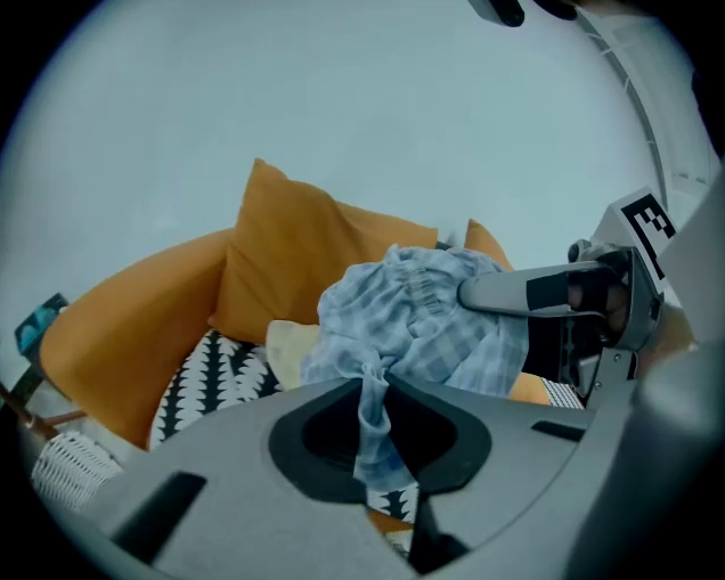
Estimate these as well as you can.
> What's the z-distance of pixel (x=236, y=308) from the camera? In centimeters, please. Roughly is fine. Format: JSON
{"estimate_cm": 27}
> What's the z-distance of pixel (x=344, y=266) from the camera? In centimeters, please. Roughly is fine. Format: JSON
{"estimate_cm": 34}
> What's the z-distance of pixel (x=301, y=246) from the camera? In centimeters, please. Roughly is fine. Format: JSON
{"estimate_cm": 31}
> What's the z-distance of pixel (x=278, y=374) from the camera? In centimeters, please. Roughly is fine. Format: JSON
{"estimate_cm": 25}
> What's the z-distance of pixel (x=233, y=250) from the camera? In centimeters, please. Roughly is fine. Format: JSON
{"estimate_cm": 28}
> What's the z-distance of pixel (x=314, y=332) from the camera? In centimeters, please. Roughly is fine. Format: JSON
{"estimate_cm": 28}
